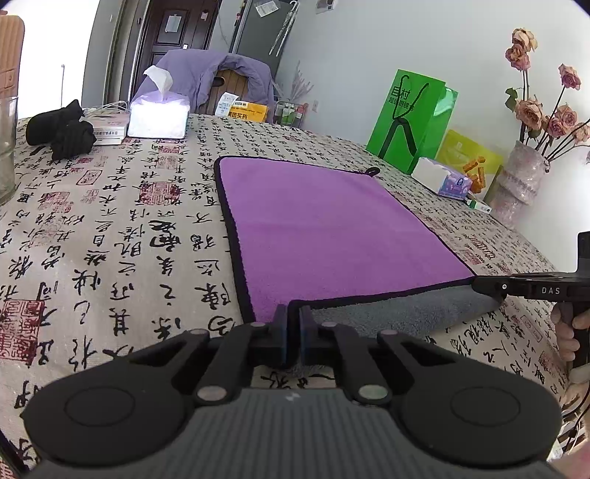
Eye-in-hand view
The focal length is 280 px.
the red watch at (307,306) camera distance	no red watch in view
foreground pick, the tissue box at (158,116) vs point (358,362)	point (358,362)
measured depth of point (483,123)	28 inches
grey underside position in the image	(398,313)
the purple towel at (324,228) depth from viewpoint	11 inches
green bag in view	yes
